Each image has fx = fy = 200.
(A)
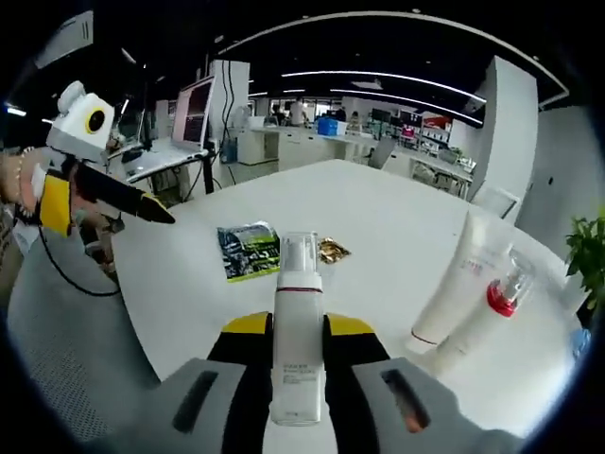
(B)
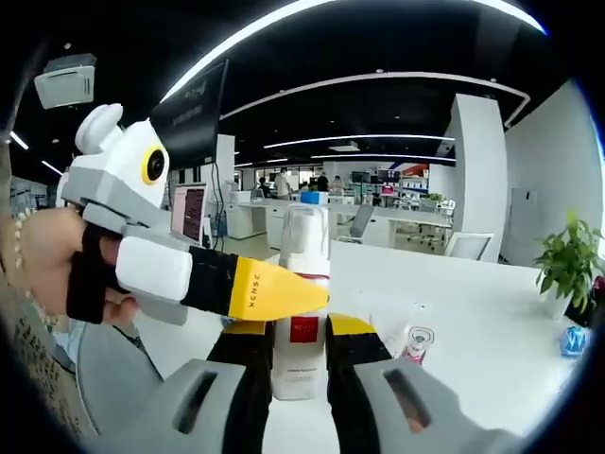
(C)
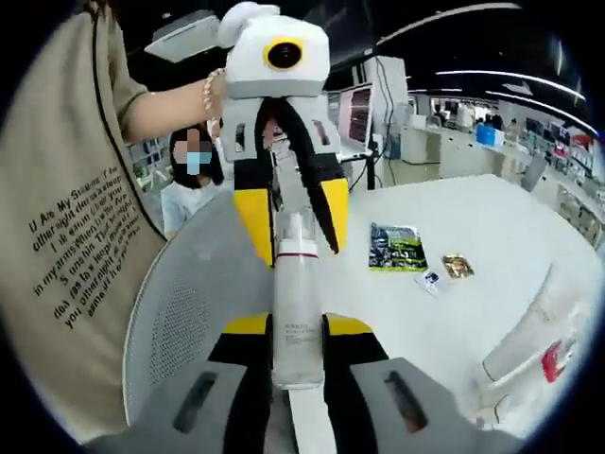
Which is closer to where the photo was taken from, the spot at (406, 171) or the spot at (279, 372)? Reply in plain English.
It's the spot at (279, 372).
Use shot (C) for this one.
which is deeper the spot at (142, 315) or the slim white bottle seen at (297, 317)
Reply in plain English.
The spot at (142, 315), I'd say.
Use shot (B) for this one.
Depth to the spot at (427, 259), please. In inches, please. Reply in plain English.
Maybe 34.6 inches.
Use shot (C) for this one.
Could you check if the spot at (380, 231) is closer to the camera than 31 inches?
yes
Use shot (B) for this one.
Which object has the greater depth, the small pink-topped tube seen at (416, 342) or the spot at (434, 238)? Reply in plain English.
The spot at (434, 238), it's more distant.
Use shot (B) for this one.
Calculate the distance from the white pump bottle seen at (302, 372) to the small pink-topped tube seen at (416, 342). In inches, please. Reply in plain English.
I get 8.0 inches.
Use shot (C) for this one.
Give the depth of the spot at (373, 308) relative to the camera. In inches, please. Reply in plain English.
Approximately 10.7 inches.
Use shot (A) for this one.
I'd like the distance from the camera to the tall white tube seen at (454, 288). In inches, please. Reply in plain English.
The tall white tube seen at (454, 288) sits about 5.4 inches away.
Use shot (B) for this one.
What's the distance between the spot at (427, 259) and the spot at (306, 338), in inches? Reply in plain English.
roughly 40.7 inches
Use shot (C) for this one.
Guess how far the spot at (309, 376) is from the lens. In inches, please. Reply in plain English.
3.2 inches.
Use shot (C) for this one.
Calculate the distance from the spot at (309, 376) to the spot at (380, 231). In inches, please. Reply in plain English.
16.0 inches
